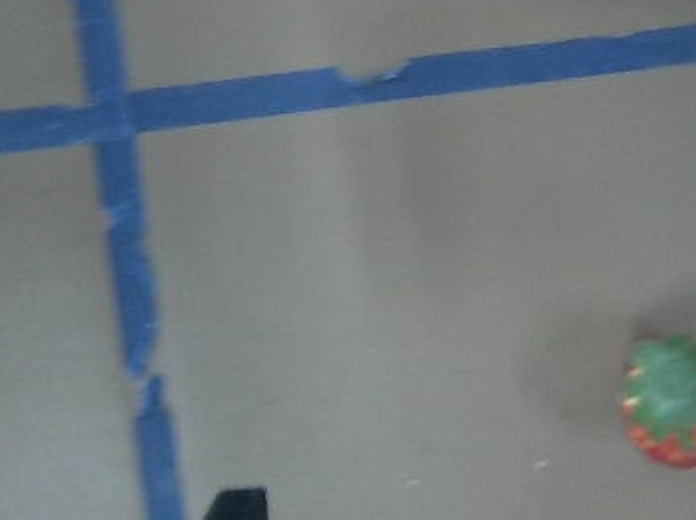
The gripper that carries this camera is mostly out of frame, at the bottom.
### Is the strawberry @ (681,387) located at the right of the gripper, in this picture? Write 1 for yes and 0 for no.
1

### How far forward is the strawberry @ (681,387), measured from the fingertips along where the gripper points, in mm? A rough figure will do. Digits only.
59

